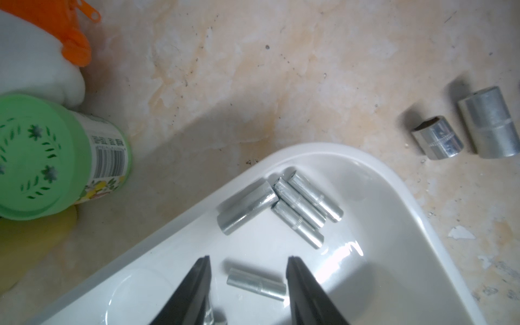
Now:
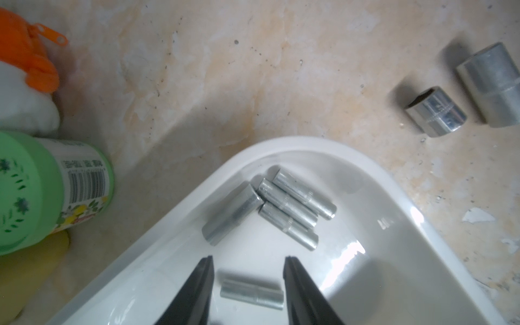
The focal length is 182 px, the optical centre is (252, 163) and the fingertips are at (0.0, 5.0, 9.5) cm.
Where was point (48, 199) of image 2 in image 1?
[78, 171]
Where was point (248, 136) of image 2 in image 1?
[268, 137]
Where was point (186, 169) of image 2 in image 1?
[205, 160]
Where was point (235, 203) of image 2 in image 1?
[251, 197]
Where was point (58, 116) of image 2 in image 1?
[84, 91]
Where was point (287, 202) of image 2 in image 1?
[299, 202]
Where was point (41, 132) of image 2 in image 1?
[67, 104]
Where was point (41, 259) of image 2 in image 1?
[51, 231]
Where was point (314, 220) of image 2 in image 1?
[322, 221]
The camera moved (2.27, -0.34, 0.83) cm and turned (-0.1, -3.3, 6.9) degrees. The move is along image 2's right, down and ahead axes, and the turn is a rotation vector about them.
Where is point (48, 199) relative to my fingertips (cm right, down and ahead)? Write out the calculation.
In image 1: (78, 171)
Lens distortion: small
With the camera's turn undone = (78, 171) rotated by (0.1, 3.3, -6.9) degrees = (99, 189)
Disparity in x = 99 - 48 = 51 px
Pixels from centre = 99 - 252 = -153 px
Depth = (focal length · move right - pixels from centre · move ahead) / disparity = (182 · 2.27 - (-153) · 0.83) / 51 = (413.14 - (-126.99)) / 51 = 540.13 / 51 = 10.6 cm
Right of the camera ≈ -12.0 cm
Down from the camera ≈ 2.0 cm
From the fingertips = (right, down, depth) - fingertips = (-12.0, 2.0, 10.6) - (0.0, 5.0, 9.5) = (-12.0, -3.0, 1.1) cm
If I closed now, would that point be between the fingertips? no
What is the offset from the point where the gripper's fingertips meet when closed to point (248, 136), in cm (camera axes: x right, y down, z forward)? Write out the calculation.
In image 1: (268, 137)
Lens distortion: small
With the camera's turn undone = (268, 137) rotated by (0.1, 3.3, -6.9) degrees = (275, 134)
Disparity in x = 275 - 248 = 27 px
Pixels from centre = 275 - 252 = 23 px
Depth = (focal length · move right - pixels from centre · move ahead) / disparity = (182 · 2.27 - 23 · 0.83) / 27 = (413.14 - 19.09) / 27 = 394.05 / 27 = 14.6 cm
Right of the camera ≈ -0.4 cm
Down from the camera ≈ -2.0 cm
From the fingertips = (right, down, depth) - fingertips = (-0.4, -2.0, 14.6) - (0.0, 5.0, 9.5) = (-0.4, -7.0, 5.1) cm
If I closed now, would that point be between the fingertips? no
